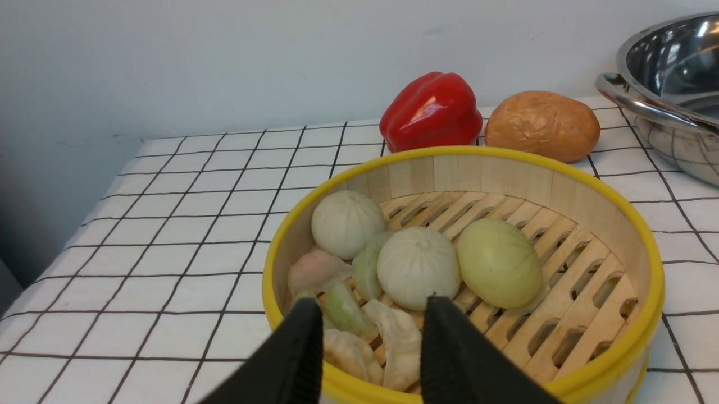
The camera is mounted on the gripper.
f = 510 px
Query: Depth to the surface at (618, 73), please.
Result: 16.3in
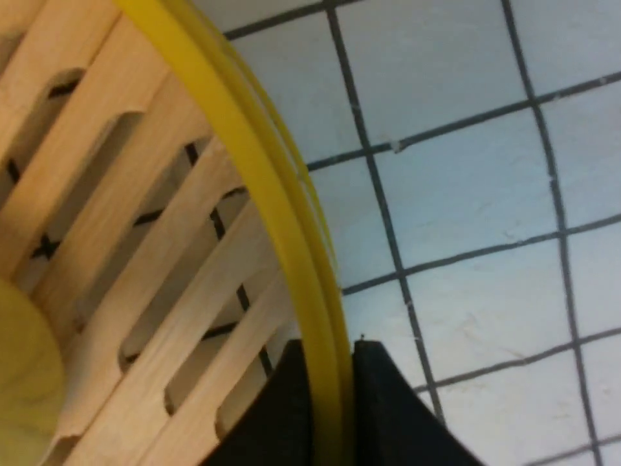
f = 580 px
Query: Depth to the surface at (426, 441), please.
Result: 3.1in
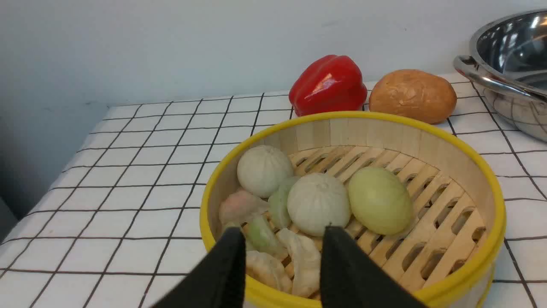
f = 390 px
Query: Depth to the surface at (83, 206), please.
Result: 15.7in
